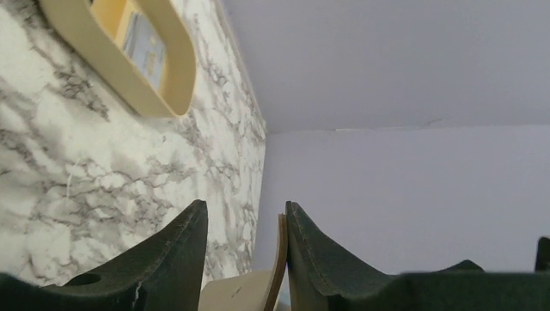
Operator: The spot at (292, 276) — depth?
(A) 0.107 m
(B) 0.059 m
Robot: (A)
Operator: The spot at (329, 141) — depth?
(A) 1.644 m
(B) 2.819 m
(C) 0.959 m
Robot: (C)
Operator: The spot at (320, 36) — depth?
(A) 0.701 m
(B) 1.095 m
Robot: (A)
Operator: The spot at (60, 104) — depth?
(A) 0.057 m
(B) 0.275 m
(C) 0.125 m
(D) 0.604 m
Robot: (B)
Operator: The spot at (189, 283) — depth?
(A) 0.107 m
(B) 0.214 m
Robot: (A)
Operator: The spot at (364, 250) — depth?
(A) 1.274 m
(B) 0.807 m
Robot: (B)
